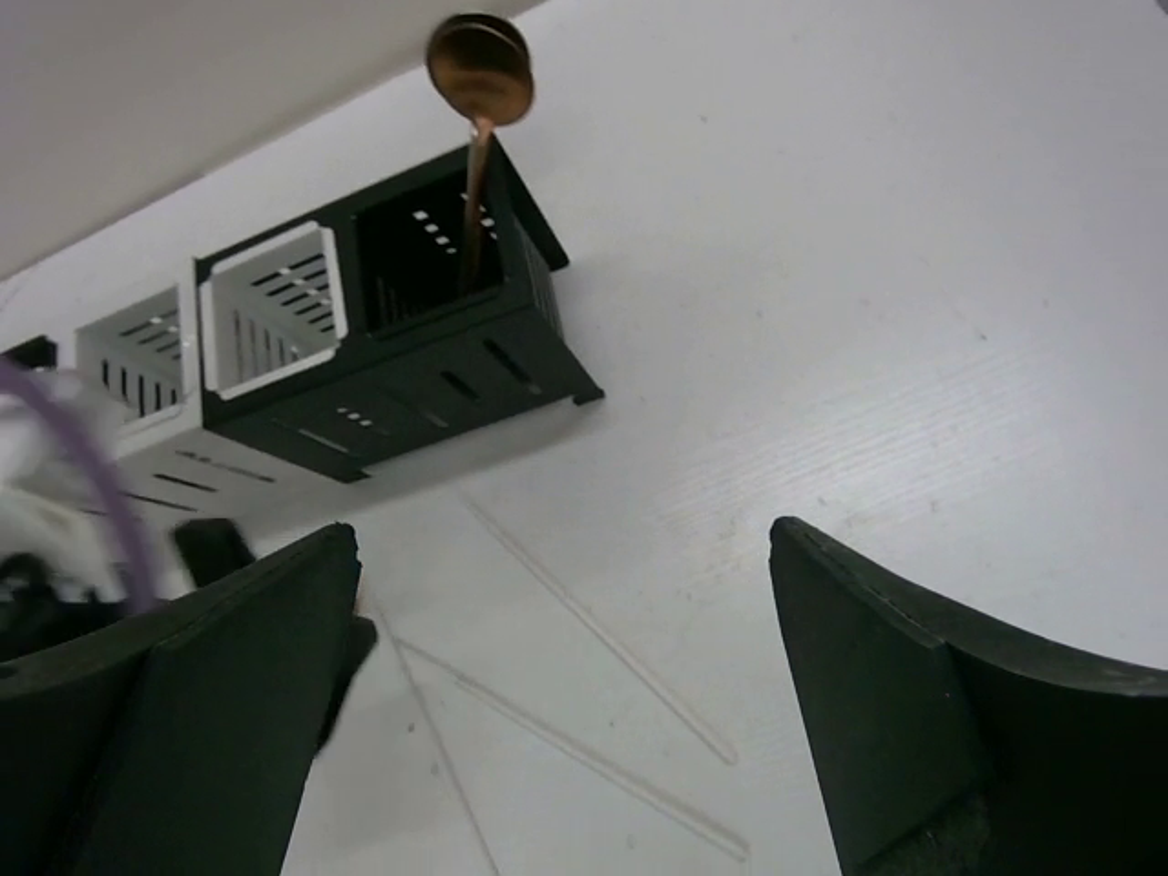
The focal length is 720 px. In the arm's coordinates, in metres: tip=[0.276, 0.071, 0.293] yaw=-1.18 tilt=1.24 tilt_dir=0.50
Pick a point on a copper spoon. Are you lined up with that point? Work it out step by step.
Copper spoon: pixel (477, 53)
Where the gripper would land if it went straight down: (729, 640)
Gap right in the image ≈ -0.066 m
Gap up in the image ≈ 0.235 m
Image right, in the arm's axes = (cos(yaw), sin(yaw)) = (cos(-1.18), sin(-1.18)) = (0.381, -0.925)
Image up, in the arm's axes = (-sin(yaw), cos(yaw)) = (0.925, 0.381)
Move = gap right * image right + gap up * image up = -0.066 * (0.381, -0.925) + 0.235 * (0.925, 0.381) = (0.192, 0.151) m
Target = tip + move = (0.276, 0.071) + (0.192, 0.151) = (0.468, 0.222) m
Distance to move = sqrt(0.192^2 + 0.151^2) = 0.244 m
Lined up (within 0.02 m)? 0.244 >= 0.02, so no
